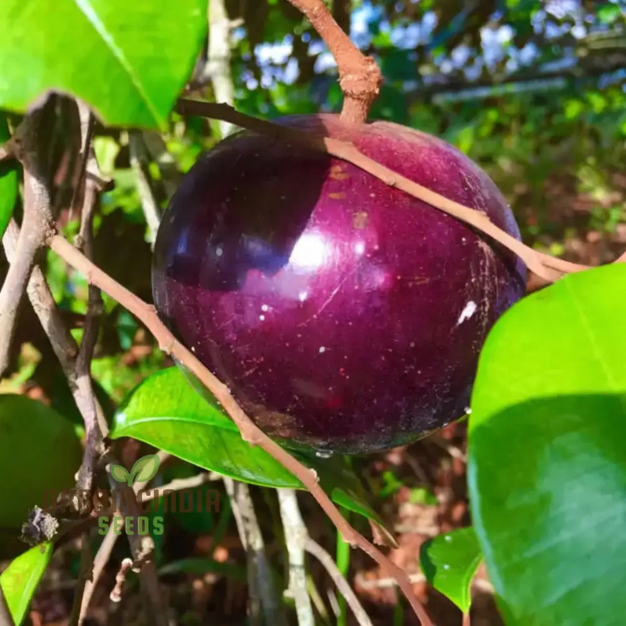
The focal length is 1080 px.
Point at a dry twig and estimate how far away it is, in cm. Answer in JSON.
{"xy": [120, 579], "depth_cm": 26.3}
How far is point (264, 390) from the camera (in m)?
0.24
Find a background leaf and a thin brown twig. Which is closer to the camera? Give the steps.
Background leaf: pixel (222, 440), depth ≈ 27.1 cm
Thin brown twig: pixel (389, 178), depth ≈ 22.8 cm
Compare the depths: 22.8 < 27.1
Answer: thin brown twig
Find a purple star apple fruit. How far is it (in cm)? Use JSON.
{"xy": [335, 282], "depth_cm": 22.6}
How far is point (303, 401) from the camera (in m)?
0.24
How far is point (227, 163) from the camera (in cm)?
24.3
